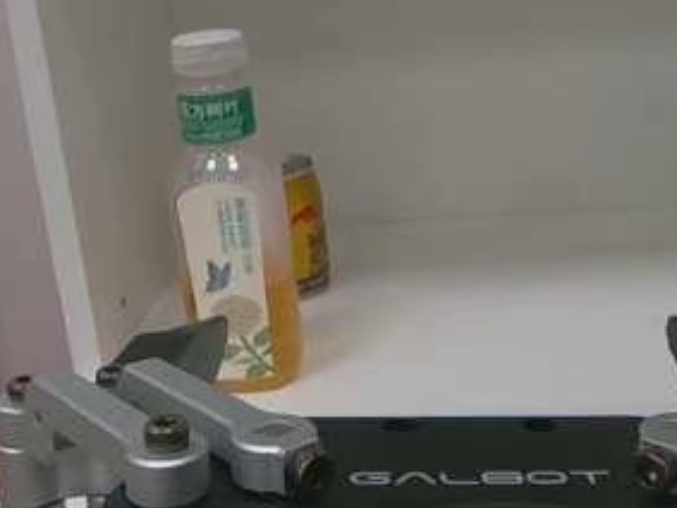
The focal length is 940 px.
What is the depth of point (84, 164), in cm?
56.4
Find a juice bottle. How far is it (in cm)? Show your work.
Position in the image: (233, 252)
Opposite edges: (202, 33), (255, 391)
Size in pixels = sqrt((255 - 202)^2 + (391 - 33)^2) = 362 px
Actual size: about 20.4 cm
Distance from the camera = focal length * actual size / size in pixels = 940 * 20.4 / 362 = 53.0 cm
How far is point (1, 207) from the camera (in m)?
0.803
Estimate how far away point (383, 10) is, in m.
0.742
